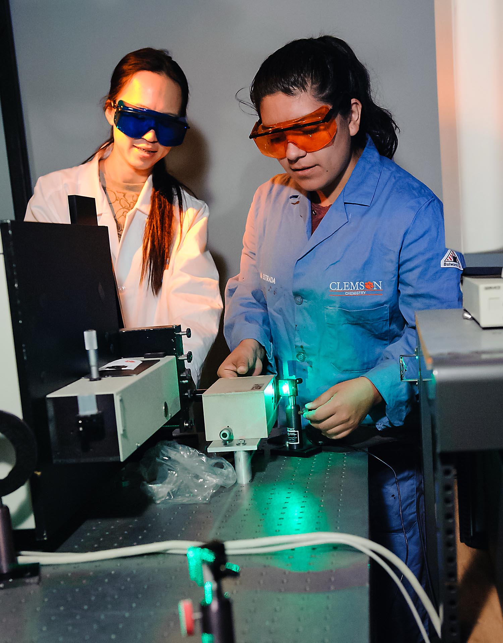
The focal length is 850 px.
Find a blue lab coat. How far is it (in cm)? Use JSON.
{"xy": [351, 319], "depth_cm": 176.4}
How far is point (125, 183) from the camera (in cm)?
219.3
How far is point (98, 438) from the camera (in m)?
1.238
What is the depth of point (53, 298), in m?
1.302
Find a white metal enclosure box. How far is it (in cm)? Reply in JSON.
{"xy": [117, 410], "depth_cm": 123.0}
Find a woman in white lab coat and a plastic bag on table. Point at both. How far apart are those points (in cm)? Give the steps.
Woman in white lab coat: pixel (146, 204), depth ~ 216.0 cm
Plastic bag on table: pixel (183, 473), depth ~ 147.1 cm
Difference across the image ~ 58.1 cm
Depth difference = 216.0 - 147.1 = 68.9 cm
Total distance = sqrt(difference across the image**2 + depth difference**2) = sqrt(58.1**2 + 68.9**2) = 90.1 cm
